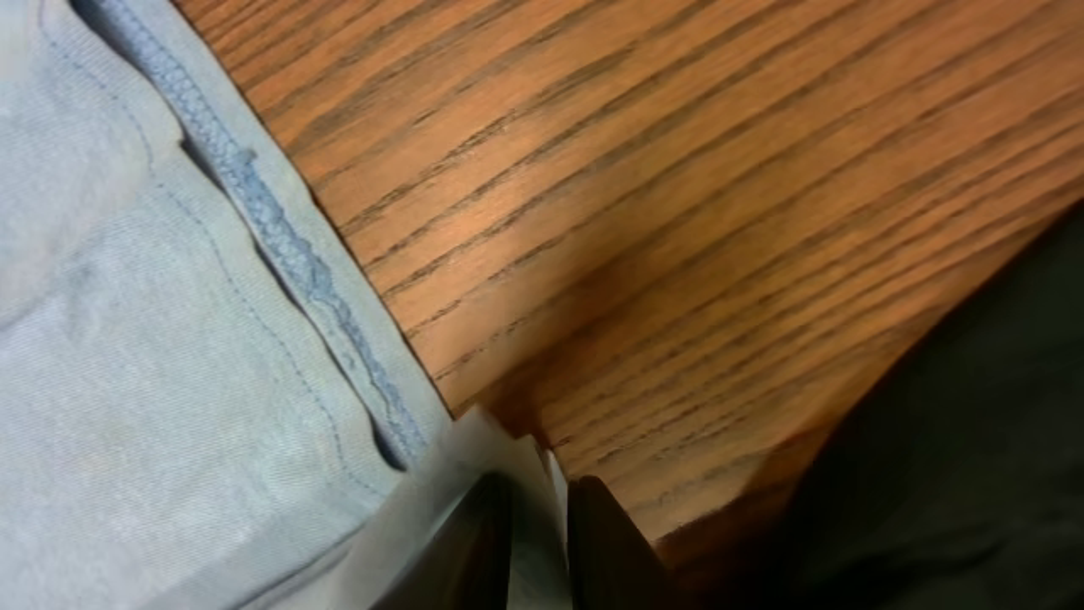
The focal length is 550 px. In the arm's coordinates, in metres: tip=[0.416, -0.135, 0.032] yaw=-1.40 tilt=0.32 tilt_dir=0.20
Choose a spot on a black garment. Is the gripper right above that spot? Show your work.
Black garment: at (935, 519)
Spot straight below the gripper: (539, 429)
Gap right in the image: about 0.083 m
Gap up in the image: about -0.011 m
Image right, in the arm's axes = (cos(yaw), sin(yaw)) = (cos(-1.40), sin(-1.40)) = (0.170, -0.985)
Image up, in the arm's axes = (-sin(yaw), cos(yaw)) = (0.985, 0.170)
Move = gap right * image right + gap up * image up = 0.083 * (0.170, -0.985) + (-0.011) * (0.985, 0.170) = (0.003, -0.084) m
Target = tip + move = (0.416, -0.135) + (0.003, -0.084) = (0.419, -0.219) m
Distance to move = sqrt(0.003^2 + (-0.084)^2) = 0.084 m
Lined up (within 0.02 m)? 0.084 >= 0.02, so no
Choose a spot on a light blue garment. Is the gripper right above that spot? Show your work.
Light blue garment: at (212, 373)
Spot straight below the gripper: (539, 429)
Gap right in the image: about -0.080 m
Gap up in the image: about 0.013 m
Image right, in the arm's axes = (cos(yaw), sin(yaw)) = (cos(-1.40), sin(-1.40)) = (0.170, -0.985)
Image up, in the arm's axes = (-sin(yaw), cos(yaw)) = (0.985, 0.170)
Move = gap right * image right + gap up * image up = -0.080 * (0.170, -0.985) + 0.013 * (0.985, 0.170) = (-0.001, 0.081) m
Target = tip + move = (0.416, -0.135) + (-0.001, 0.081) = (0.415, -0.054) m
Distance to move = sqrt((-0.001)^2 + 0.081^2) = 0.081 m
Lined up (within 0.02 m)? 0.081 >= 0.02, so no
